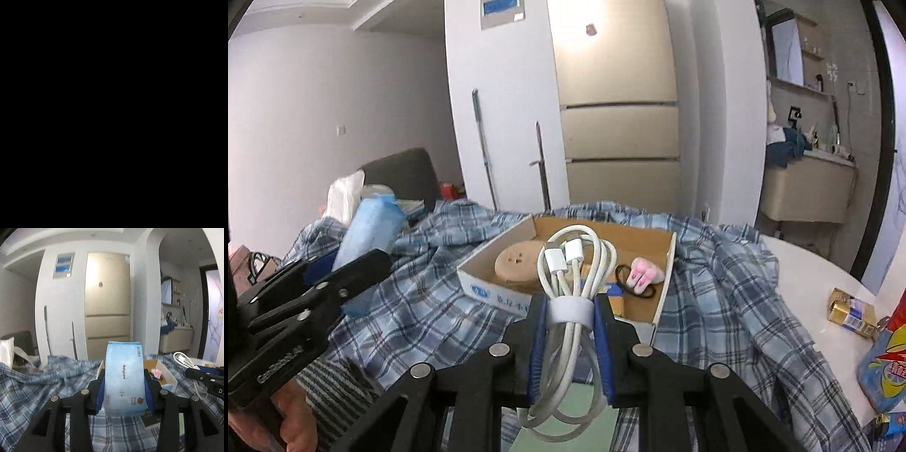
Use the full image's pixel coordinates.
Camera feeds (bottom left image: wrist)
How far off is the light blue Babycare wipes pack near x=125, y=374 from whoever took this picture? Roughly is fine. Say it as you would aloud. eleven centimetres
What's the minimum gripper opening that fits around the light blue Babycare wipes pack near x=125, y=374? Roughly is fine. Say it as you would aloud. four centimetres
